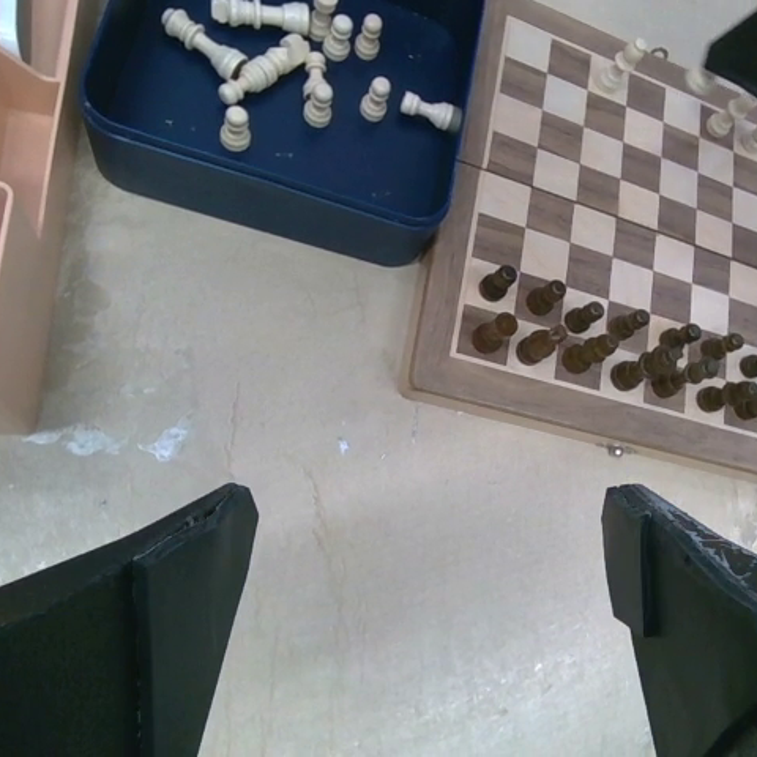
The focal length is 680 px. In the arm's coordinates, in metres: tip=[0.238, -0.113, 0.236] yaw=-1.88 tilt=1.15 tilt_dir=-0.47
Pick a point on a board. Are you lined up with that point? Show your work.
Board: pixel (607, 201)
Spot straight below the gripper: (305, 551)
Gap right in the image ≈ 0.174 m
Gap up in the image ≈ 0.222 m
Image right, in the arm's axes = (cos(yaw), sin(yaw)) = (cos(-1.88), sin(-1.88)) = (-0.304, -0.953)
Image up, in the arm's axes = (-sin(yaw), cos(yaw)) = (0.953, -0.304)
Move = gap right × image right + gap up × image up = 0.174 × (-0.304, -0.953) + 0.222 × (0.953, -0.304) = (0.159, -0.233) m
Goal = tip + move = (0.238, -0.113) + (0.159, -0.233) = (0.397, -0.346) m
Distance to move = √(0.159² + (-0.233)²) = 0.282 m
Lined up (within 0.02 m)? 0.282 ≥ 0.02, so no
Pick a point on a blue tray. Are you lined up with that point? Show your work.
Blue tray: pixel (376, 208)
Spot straight below the gripper: (305, 551)
Gap right in the image ≈ 0.016 m
Gap up in the image ≈ 0.168 m
Image right, in the arm's axes = (cos(yaw), sin(yaw)) = (cos(-1.88), sin(-1.88)) = (-0.304, -0.953)
Image up, in the arm's axes = (-sin(yaw), cos(yaw)) = (0.953, -0.304)
Move = gap right × image right + gap up × image up = 0.016 × (-0.304, -0.953) + 0.168 × (0.953, -0.304) = (0.155, -0.066) m
Goal = tip + move = (0.238, -0.113) + (0.155, -0.066) = (0.393, -0.179) m
Distance to move = √(0.155² + (-0.066)²) = 0.168 m
Lined up (within 0.02 m)? 0.168 ≥ 0.02, so no
